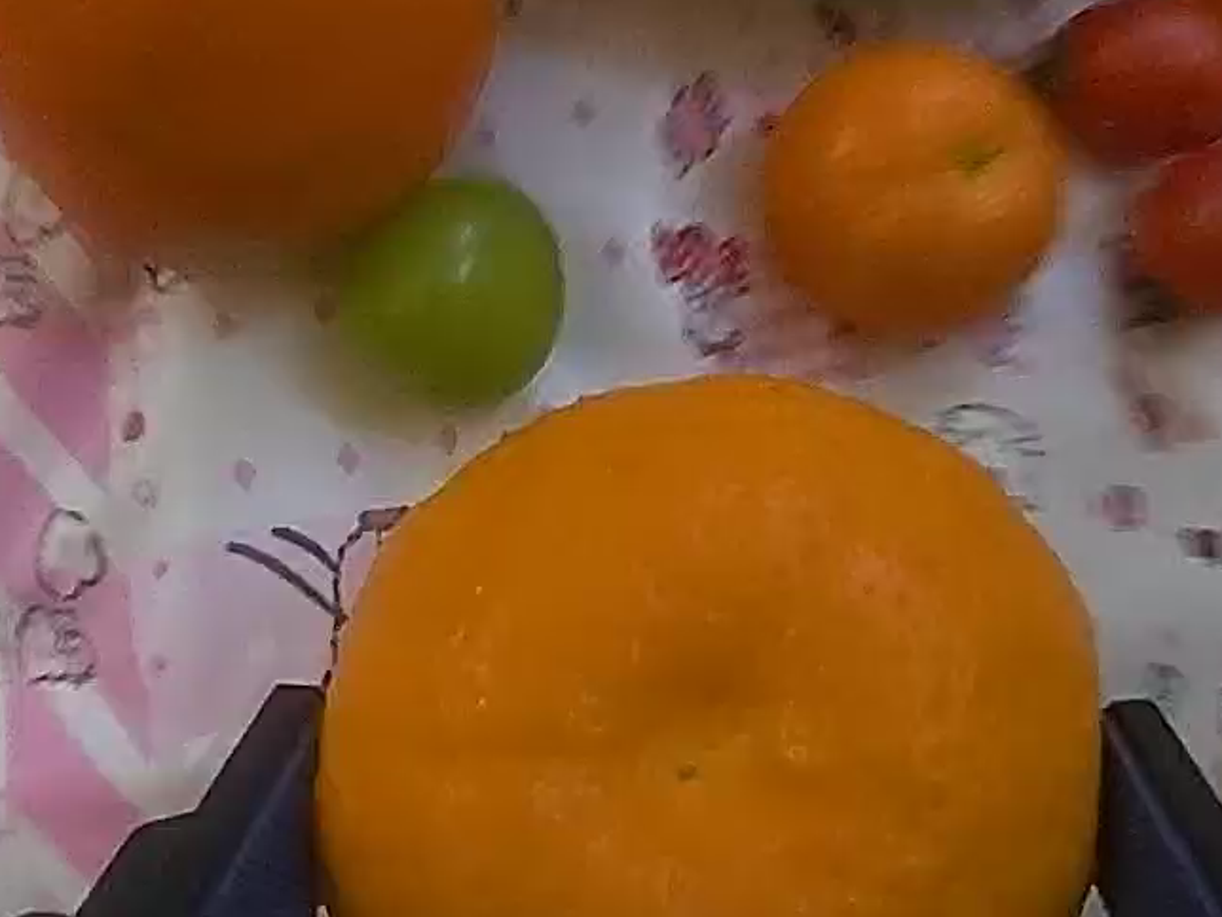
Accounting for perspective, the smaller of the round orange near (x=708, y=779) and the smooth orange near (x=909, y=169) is the smooth orange.
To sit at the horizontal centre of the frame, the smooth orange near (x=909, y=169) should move left.
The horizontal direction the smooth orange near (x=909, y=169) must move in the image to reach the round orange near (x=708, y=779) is left.
